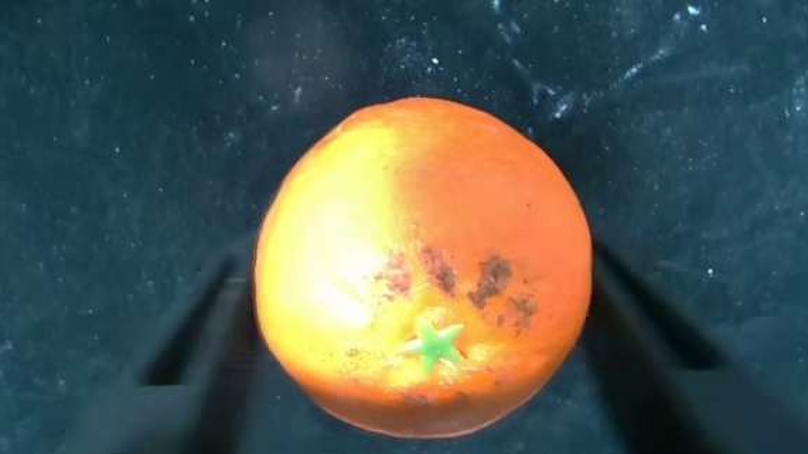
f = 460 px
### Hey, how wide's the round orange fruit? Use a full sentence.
The width across the round orange fruit works out to 61 millimeters.

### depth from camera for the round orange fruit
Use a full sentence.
By my estimate, the round orange fruit is 68 millimeters from the camera.

